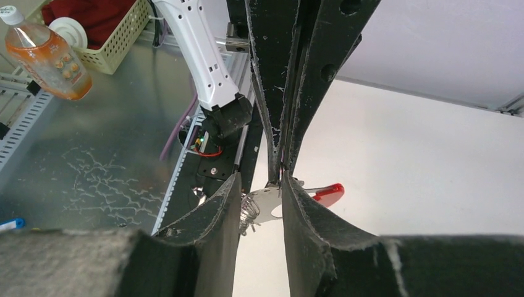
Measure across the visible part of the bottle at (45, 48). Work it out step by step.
Real span ≈ 9.3 cm
Edge pixels: (25, 68), (59, 36)
Apparent span = sqrt((59 - 25)^2 + (68 - 36)^2) = 47 px
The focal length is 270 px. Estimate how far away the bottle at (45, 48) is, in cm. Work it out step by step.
Depth = focal length * real span / apparent span = 270 * 9.3 / 47 = 53.4 cm
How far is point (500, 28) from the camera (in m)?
0.588
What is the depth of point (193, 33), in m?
0.395
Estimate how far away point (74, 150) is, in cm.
56.1
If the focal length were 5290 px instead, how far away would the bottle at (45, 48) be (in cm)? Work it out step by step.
Depth = focal length * real span / apparent span = 5290 * 9.3 / 47 = 1046.7 cm
